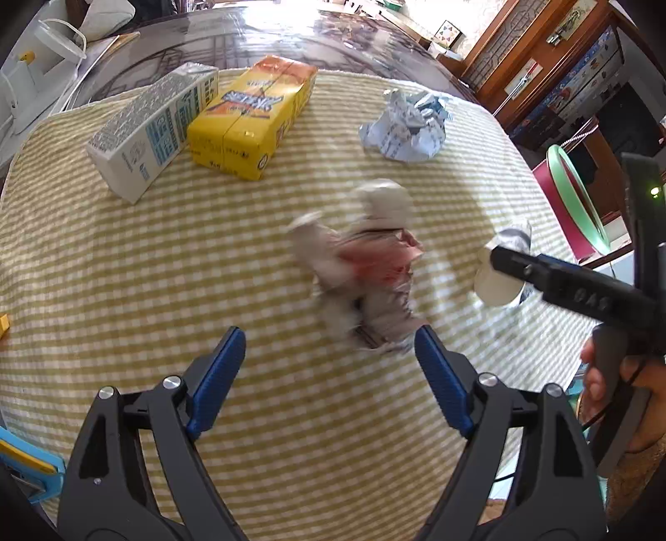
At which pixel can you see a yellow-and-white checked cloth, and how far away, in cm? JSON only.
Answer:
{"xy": [166, 292], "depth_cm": 12.9}

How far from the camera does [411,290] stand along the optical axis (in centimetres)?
17.4

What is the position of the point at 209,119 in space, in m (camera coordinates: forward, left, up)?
(0.135, 0.079, 0.093)

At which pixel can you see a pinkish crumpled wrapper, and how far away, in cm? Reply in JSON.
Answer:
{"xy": [366, 266], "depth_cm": 12.7}

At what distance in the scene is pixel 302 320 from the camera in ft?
0.482

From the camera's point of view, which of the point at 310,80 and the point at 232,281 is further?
the point at 310,80

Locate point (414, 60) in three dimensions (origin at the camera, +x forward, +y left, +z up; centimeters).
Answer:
(36.3, -16.2, 38.8)

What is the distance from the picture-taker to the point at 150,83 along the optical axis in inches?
7.29

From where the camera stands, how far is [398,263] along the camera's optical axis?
12.6 centimetres

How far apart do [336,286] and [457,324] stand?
0.360 feet

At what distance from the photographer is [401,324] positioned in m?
0.132

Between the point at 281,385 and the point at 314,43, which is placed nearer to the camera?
the point at 281,385

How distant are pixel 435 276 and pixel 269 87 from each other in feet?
0.641

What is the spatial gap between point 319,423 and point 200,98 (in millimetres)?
234

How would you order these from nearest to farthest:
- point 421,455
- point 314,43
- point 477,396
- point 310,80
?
point 477,396 < point 421,455 < point 310,80 < point 314,43

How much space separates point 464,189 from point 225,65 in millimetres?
310

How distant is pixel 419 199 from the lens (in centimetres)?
20.8

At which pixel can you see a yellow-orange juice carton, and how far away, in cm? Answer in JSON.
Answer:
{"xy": [254, 117], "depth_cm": 14.5}

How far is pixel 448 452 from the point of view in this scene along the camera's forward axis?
136 millimetres

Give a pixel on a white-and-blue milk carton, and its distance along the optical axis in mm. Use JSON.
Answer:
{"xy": [155, 129], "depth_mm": 119}

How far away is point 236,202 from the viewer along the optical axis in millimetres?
162
